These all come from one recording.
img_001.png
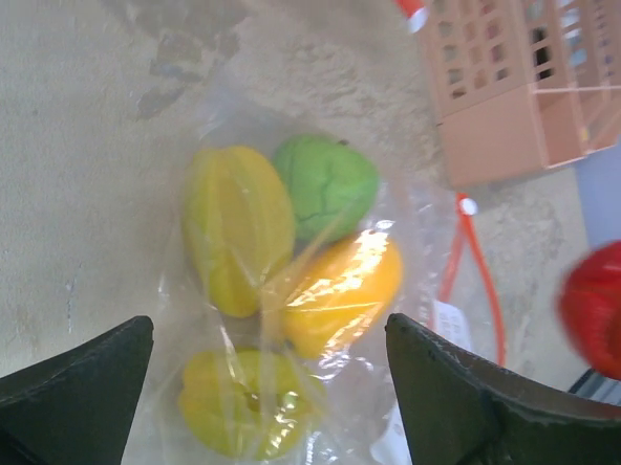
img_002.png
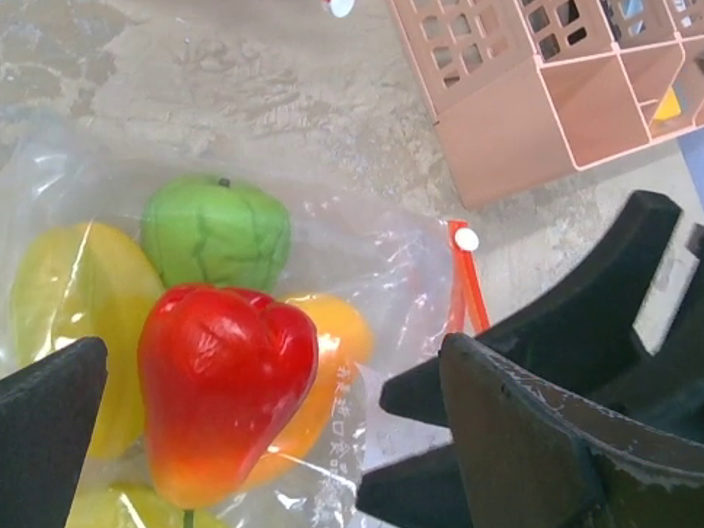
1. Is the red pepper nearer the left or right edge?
left
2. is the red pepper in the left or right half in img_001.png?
right
